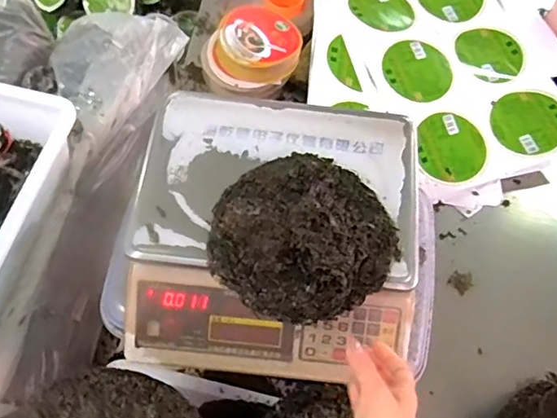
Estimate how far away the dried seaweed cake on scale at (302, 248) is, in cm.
58.0
